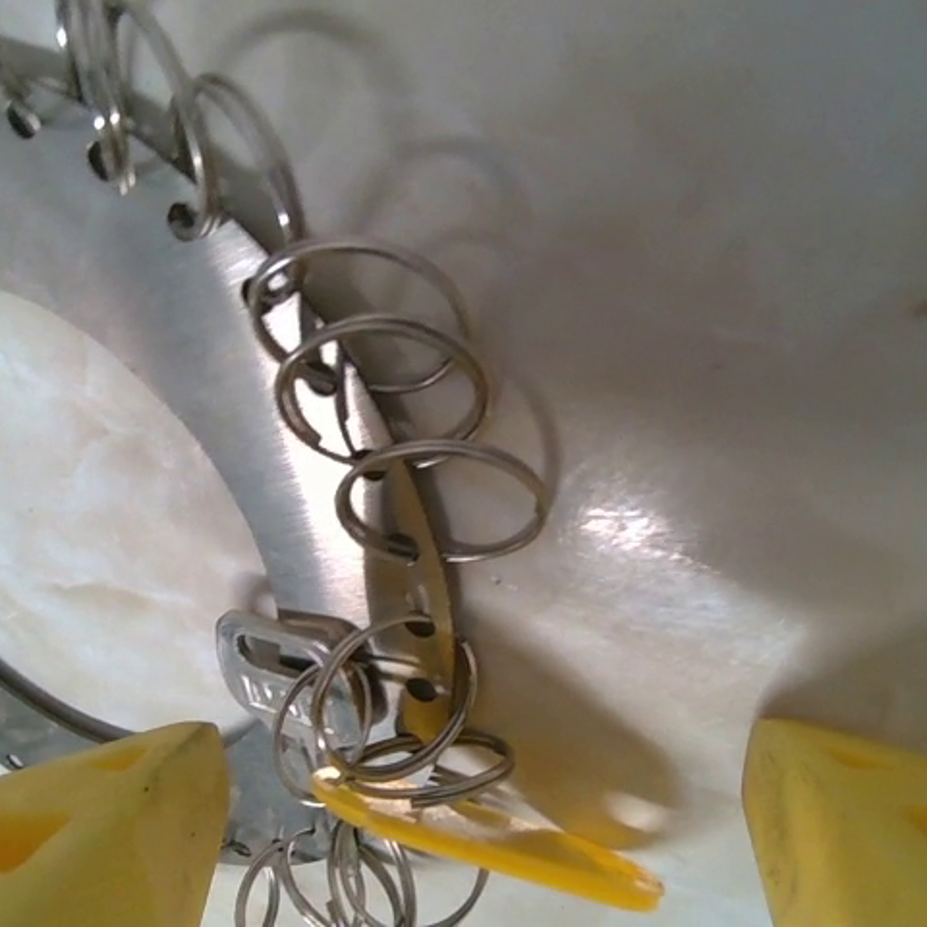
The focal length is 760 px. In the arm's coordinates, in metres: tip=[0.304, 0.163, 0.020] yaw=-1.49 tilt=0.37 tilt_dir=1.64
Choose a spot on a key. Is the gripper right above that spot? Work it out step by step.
Key: pixel (491, 846)
Spot straight below the gripper: (517, 695)
Error right in the image ≈ 0.001 m
Error up in the image ≈ -0.012 m
Image right, in the arm's axes = (cos(yaw), sin(yaw)) = (cos(-1.49), sin(-1.49)) = (0.081, -0.997)
Image up, in the arm's axes = (-sin(yaw), cos(yaw)) = (0.997, 0.081)
Move = error right × image right + error up × image up = 0.001 × (0.081, -0.997) + (-0.012) × (0.997, 0.081) = (-0.012, -0.002) m
New position = tip + move = (0.304, 0.163) + (-0.012, -0.002) = (0.292, 0.161) m
Length of the move = √((-0.012)² + (-0.002)²) = 0.012 m
Lined up (within 0.02 m)? 0.012 < 0.02, so yes
